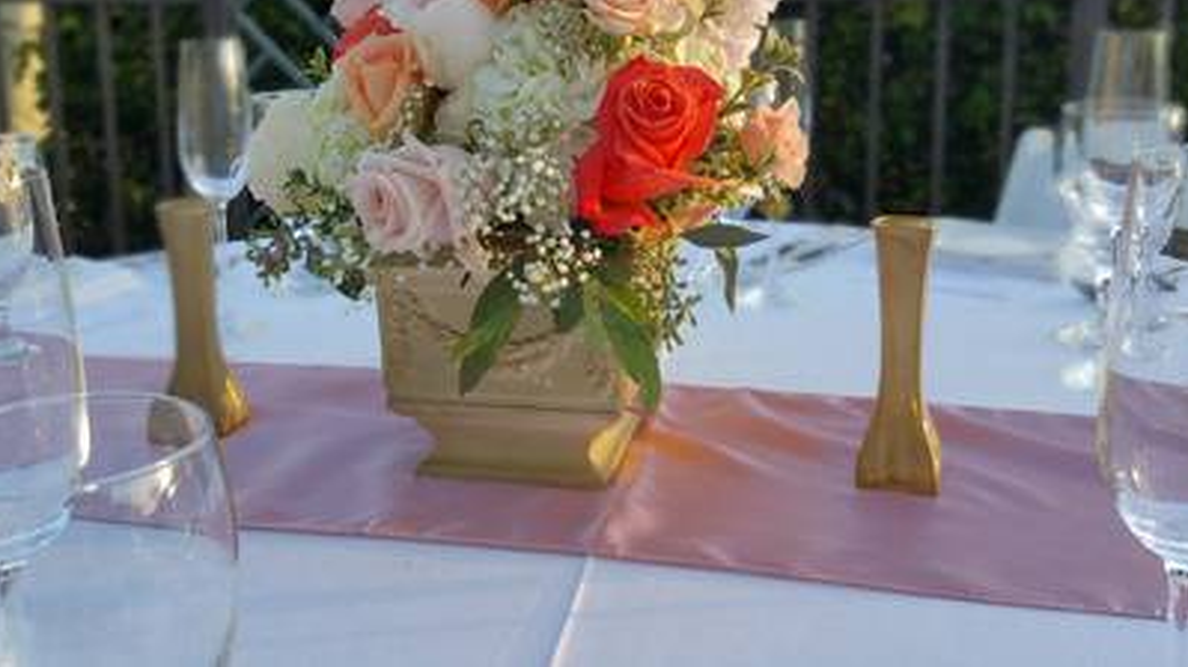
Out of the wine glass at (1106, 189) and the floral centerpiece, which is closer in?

the floral centerpiece

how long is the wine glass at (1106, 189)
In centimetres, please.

21cm

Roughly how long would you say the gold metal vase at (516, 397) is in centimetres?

16cm

